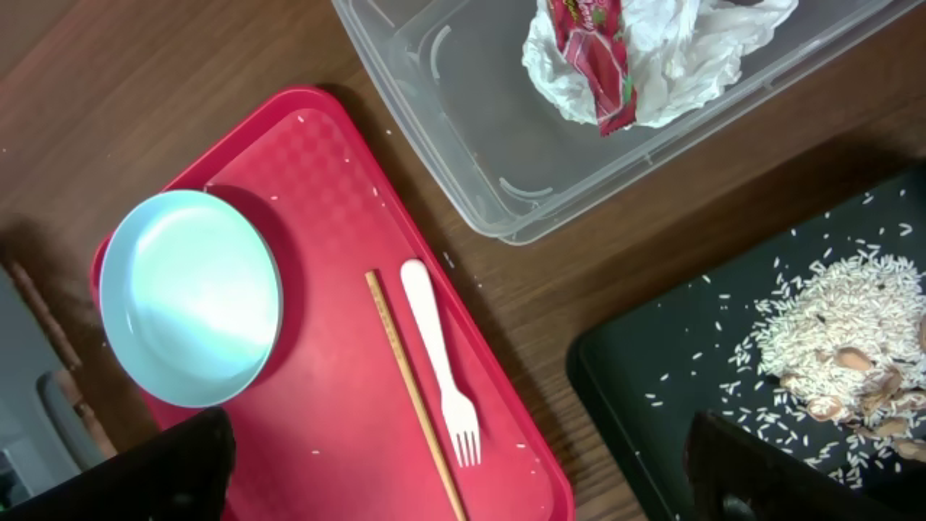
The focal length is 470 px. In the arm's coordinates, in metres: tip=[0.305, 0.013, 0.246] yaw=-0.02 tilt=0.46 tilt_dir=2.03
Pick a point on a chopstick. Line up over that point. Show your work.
Chopstick: pixel (371, 274)
Going straight down, the gripper lands at: (538, 298)
Offset right in the picture ~ -0.130 m
Offset up in the picture ~ 0.017 m
Picture right, in the arm's axes = (cos(yaw), sin(yaw)) = (cos(-0.02), sin(-0.02)) = (1.000, -0.020)
Picture up, in the arm's axes = (-sin(yaw), cos(yaw)) = (0.020, 1.000)
Move = offset right * picture right + offset up * picture up = -0.130 * (1.000, -0.020) + 0.017 * (0.020, 1.000) = (-0.130, 0.020) m
Goal = tip + move = (0.305, 0.013) + (-0.130, 0.020) = (0.175, 0.033) m
Length of the move = sqrt((-0.130)**2 + 0.020**2) = 0.132 m
Lined up already (within 0.02 m)? 0.132 >= 0.02, so no
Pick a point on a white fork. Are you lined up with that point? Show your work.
White fork: pixel (457, 410)
Going straight down, the gripper lands at: (538, 298)
Offset right in the picture ~ -0.059 m
Offset up in the picture ~ -0.085 m
Picture right, in the arm's axes = (cos(yaw), sin(yaw)) = (cos(-0.02), sin(-0.02)) = (1.000, -0.020)
Picture up, in the arm's axes = (-sin(yaw), cos(yaw)) = (0.020, 1.000)
Move = offset right * picture right + offset up * picture up = -0.059 * (1.000, -0.020) + (-0.085) * (0.020, 1.000) = (-0.061, -0.084) m
Goal = tip + move = (0.305, 0.013) + (-0.061, -0.084) = (0.244, -0.071) m
Length of the move = sqrt((-0.061)**2 + (-0.084)**2) = 0.104 m
Lined up (within 0.02 m)? 0.104 >= 0.02, so no
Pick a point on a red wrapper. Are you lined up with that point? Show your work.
Red wrapper: pixel (596, 45)
Going straight down, the gripper lands at: (538, 298)
Offset right in the picture ~ 0.038 m
Offset up in the picture ~ 0.164 m
Picture right, in the arm's axes = (cos(yaw), sin(yaw)) = (cos(-0.02), sin(-0.02)) = (1.000, -0.020)
Picture up, in the arm's axes = (-sin(yaw), cos(yaw)) = (0.020, 1.000)
Move = offset right * picture right + offset up * picture up = 0.038 * (1.000, -0.020) + 0.164 * (0.020, 1.000) = (0.041, 0.163) m
Goal = tip + move = (0.305, 0.013) + (0.041, 0.163) = (0.346, 0.176) m
Length of the move = sqrt(0.041**2 + 0.163**2) = 0.168 m
Lined up (within 0.02 m)? 0.168 >= 0.02, so no
